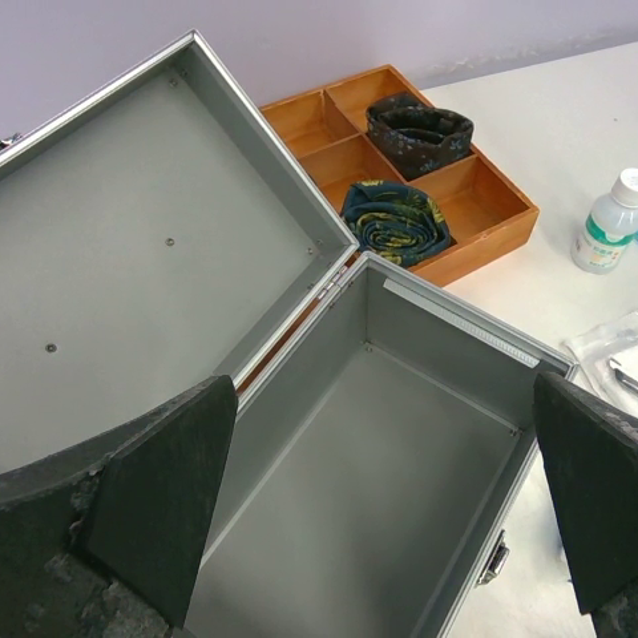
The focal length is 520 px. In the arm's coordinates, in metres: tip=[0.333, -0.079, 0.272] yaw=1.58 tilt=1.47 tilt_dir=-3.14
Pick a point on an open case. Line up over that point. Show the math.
Open case: pixel (382, 520)
Going straight down, the gripper lands at: (381, 548)
Gap right in the picture ≈ 0.001 m
Gap up in the picture ≈ 0.019 m
Picture right, in the arm's axes = (cos(yaw), sin(yaw)) = (cos(1.58), sin(1.58)) = (-0.009, 1.000)
Picture up, in the arm's axes = (-sin(yaw), cos(yaw)) = (-1.000, -0.009)
Move = gap right × picture right + gap up × picture up = 0.001 × (-0.009, 1.000) + 0.019 × (-1.000, -0.009) = (-0.019, 0.001) m
Goal = tip + move = (0.333, -0.079) + (-0.019, 0.001) = (0.314, -0.078) m
Distance to move = √((-0.019)² + 0.001²) = 0.019 m
Already lined up (within 0.02 m)? 0.019 < 0.02, so yes
